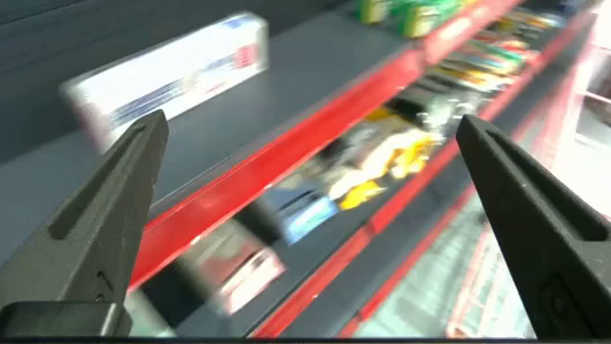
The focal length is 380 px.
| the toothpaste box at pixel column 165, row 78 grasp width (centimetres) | 6.8 |
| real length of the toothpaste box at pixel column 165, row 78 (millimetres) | 205 |
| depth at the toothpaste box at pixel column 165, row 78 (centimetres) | 35.8 |
